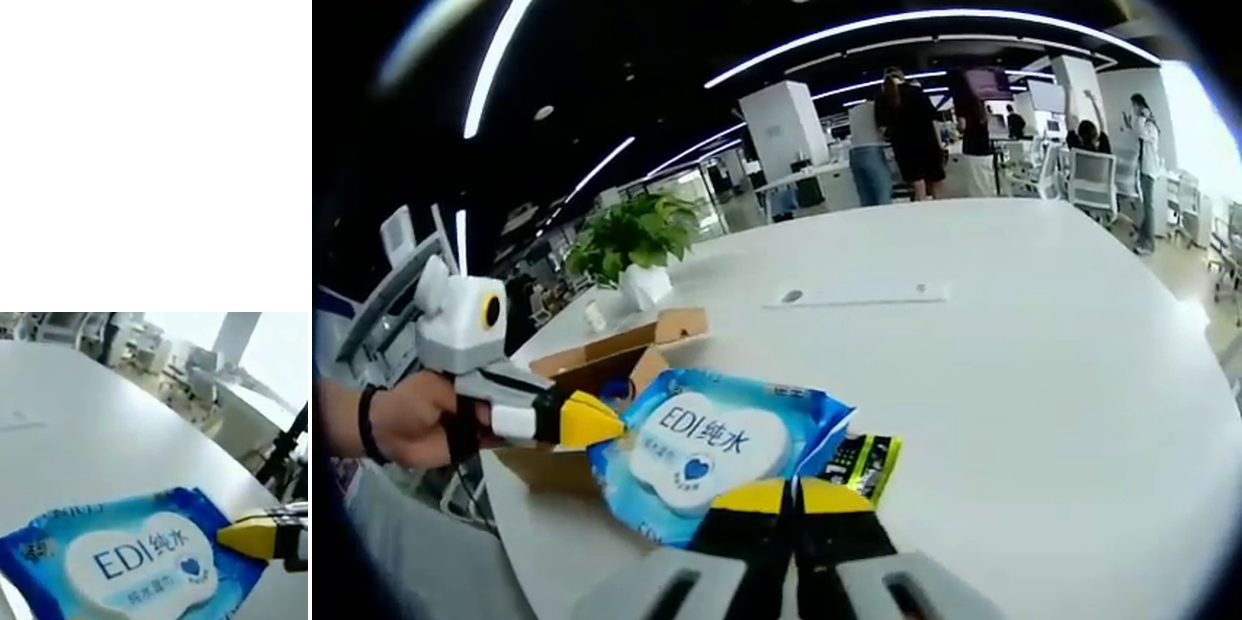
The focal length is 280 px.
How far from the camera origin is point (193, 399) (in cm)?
377.3

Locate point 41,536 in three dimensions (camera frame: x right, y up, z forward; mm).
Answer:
(-61, -39, 139)

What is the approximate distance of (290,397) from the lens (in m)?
4.086

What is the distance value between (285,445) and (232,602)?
0.790 metres

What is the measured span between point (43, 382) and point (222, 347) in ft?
15.298

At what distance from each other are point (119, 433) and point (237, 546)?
377 millimetres

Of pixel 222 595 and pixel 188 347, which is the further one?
pixel 188 347

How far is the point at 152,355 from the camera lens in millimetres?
4485

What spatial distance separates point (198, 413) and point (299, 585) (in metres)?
3.365

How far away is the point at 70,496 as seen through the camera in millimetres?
331

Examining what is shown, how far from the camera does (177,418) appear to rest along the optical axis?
766 millimetres

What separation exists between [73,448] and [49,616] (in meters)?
0.333

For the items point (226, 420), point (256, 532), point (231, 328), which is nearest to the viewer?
point (256, 532)

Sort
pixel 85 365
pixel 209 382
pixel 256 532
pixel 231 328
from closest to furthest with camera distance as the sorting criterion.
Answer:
pixel 256 532 → pixel 85 365 → pixel 209 382 → pixel 231 328

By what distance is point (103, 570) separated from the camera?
0.465 ft

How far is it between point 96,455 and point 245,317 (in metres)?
4.987

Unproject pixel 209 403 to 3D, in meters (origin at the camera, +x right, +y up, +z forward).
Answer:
(0.768, 0.835, 3.631)

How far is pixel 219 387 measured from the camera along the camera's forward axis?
223.2 cm

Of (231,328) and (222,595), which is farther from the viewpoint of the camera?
(231,328)

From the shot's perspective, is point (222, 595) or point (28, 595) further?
point (222, 595)

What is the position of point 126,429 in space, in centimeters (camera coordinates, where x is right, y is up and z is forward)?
(-5.4, 7.4, 55.9)

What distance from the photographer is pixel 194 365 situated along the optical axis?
411.5 centimetres

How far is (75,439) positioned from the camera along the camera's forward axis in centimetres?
44.3
